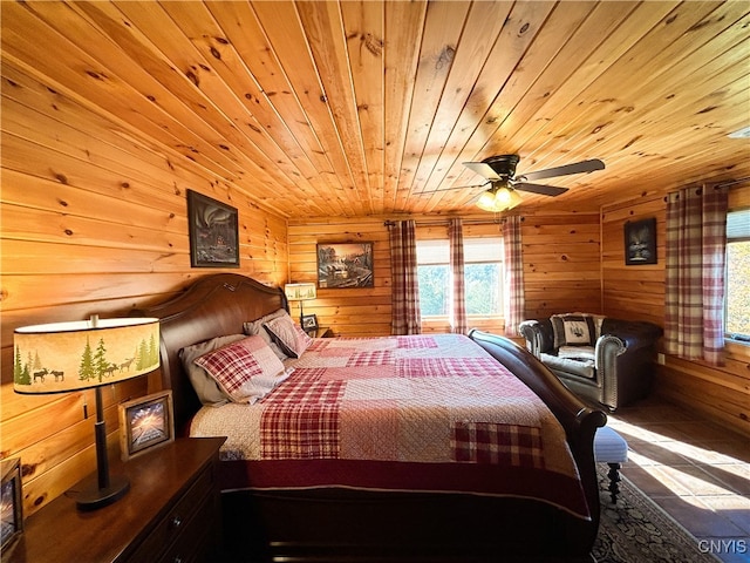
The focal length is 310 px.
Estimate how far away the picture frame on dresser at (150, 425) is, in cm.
140.3
